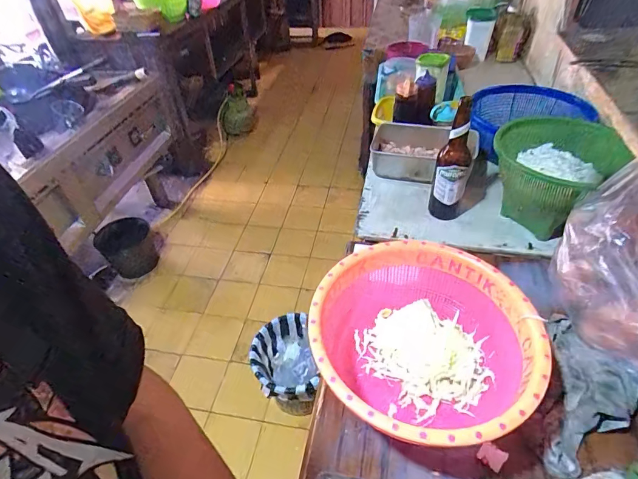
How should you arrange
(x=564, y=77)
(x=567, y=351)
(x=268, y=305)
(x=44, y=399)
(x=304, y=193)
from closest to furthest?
(x=44, y=399)
(x=567, y=351)
(x=564, y=77)
(x=268, y=305)
(x=304, y=193)

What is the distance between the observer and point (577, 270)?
0.661 metres

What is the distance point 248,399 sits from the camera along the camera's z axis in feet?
4.411

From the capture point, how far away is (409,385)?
61.2cm

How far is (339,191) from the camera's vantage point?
2.134 meters

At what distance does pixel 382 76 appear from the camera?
1.413 metres

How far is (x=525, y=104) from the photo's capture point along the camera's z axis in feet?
3.739

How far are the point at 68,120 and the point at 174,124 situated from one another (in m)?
0.658

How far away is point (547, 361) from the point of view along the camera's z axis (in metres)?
0.489

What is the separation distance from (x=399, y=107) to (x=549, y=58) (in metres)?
0.922

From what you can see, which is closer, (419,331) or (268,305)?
(419,331)

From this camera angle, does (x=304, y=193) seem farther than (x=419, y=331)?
Yes

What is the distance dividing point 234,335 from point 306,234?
64.4cm

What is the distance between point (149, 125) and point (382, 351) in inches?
62.82

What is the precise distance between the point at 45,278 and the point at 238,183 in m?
2.158

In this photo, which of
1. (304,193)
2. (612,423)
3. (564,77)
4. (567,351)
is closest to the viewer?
(612,423)

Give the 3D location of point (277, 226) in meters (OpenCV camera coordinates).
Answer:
(-0.219, -0.069, 2.015)

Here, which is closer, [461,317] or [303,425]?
[461,317]

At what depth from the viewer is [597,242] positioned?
2.065 feet

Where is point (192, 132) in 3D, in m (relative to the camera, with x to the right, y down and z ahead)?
(-0.799, -0.677, 2.405)

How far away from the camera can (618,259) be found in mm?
591

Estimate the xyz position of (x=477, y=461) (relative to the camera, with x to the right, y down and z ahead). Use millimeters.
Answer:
(222, 311, 533)

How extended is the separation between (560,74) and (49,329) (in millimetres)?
1423
